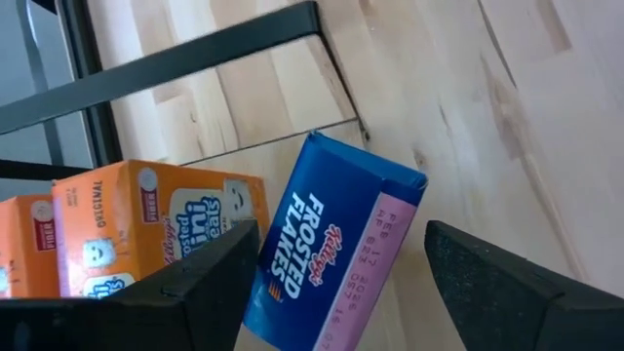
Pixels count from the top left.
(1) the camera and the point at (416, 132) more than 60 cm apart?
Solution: nope
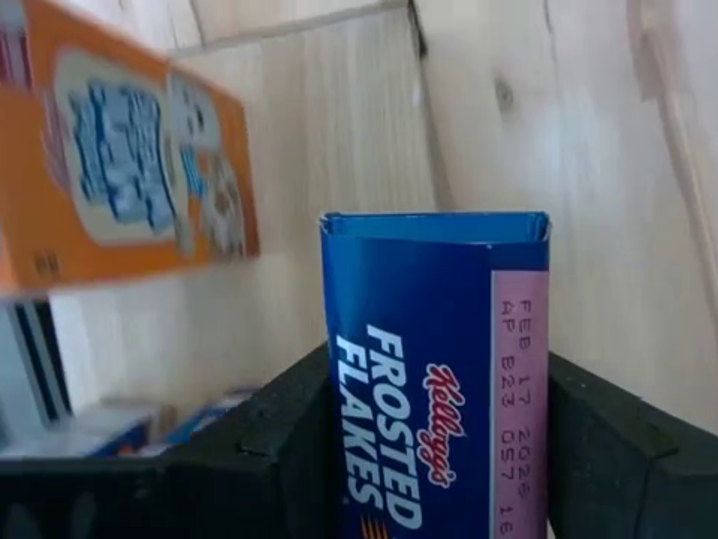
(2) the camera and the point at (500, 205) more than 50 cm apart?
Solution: nope
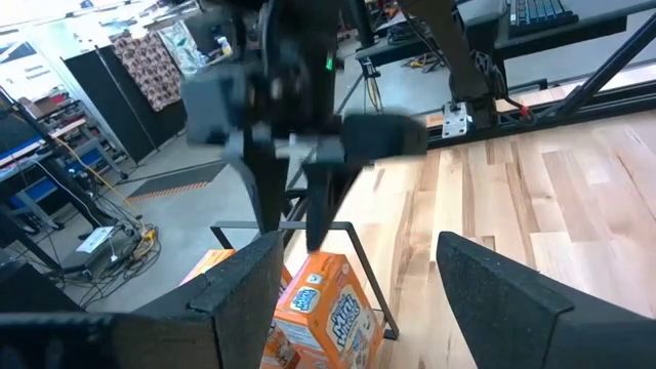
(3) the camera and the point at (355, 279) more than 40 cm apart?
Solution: nope
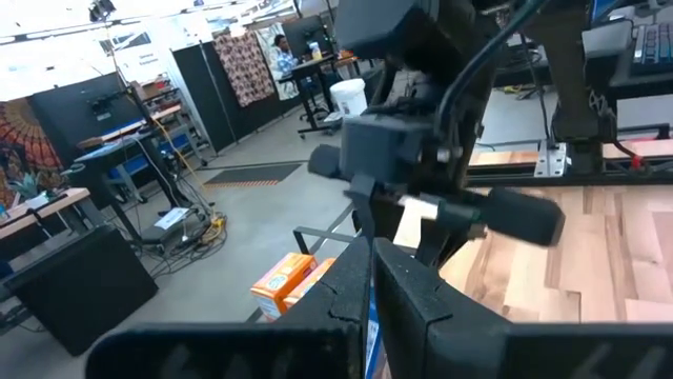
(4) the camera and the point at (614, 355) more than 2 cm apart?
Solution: yep
